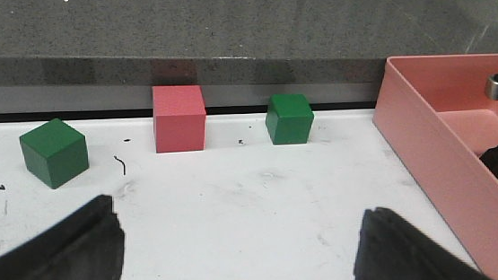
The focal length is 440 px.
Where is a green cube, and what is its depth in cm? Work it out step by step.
Location: (54, 149)
Edges: (27, 167), (84, 138)
Size in the image = √((84 − 27)² + (167 − 138)²) = 64 px
Physical size ≈ 7.3 cm
Depth = focal length × physical size ÷ size in the image = 440 × 7.3 ÷ 64 = 50.2 cm
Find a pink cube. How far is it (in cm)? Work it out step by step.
Location: (179, 113)
Edges: (178, 85), (181, 150)
Size in the image = √((181 − 178)² + (150 − 85)²) = 65 px
Physical size ≈ 8.3 cm
Depth = focal length × physical size ÷ size in the image = 440 × 8.3 ÷ 65 = 56.2 cm
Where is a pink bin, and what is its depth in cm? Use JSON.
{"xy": [437, 118], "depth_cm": 51.2}
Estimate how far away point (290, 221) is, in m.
0.50
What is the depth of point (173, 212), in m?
0.48
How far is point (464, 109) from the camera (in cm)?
70.3
